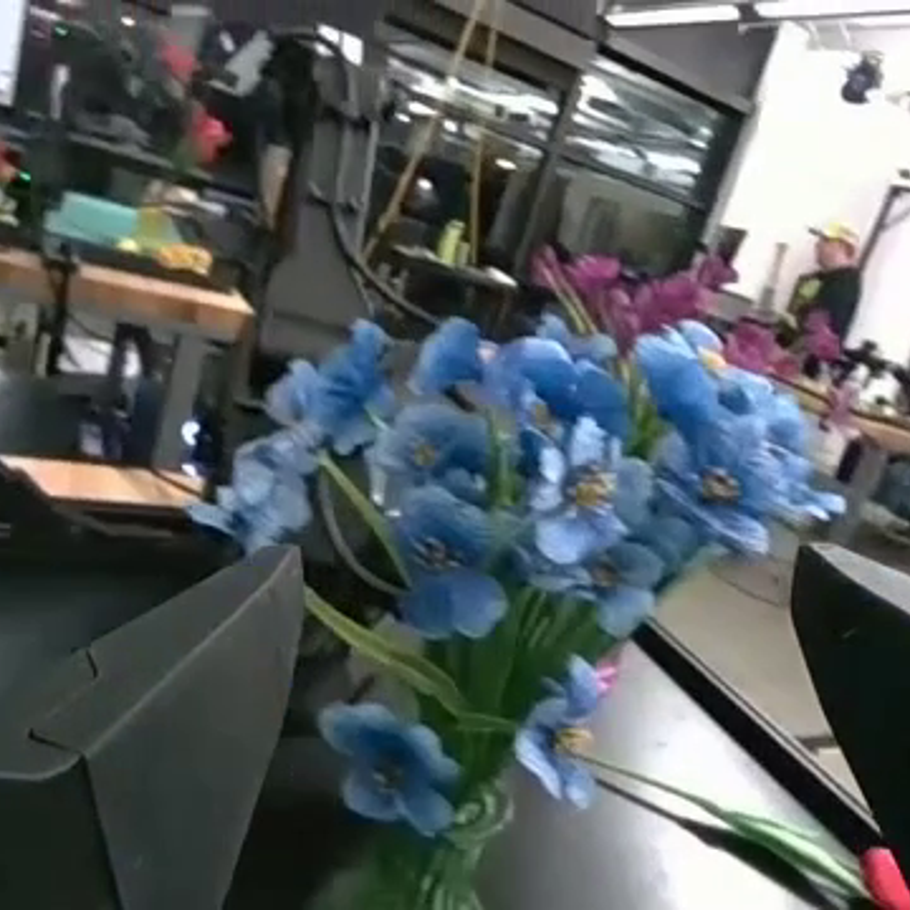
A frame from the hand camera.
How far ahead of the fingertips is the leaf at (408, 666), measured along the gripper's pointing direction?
roughly 9.9 cm
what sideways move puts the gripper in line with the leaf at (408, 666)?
3.4 cm left
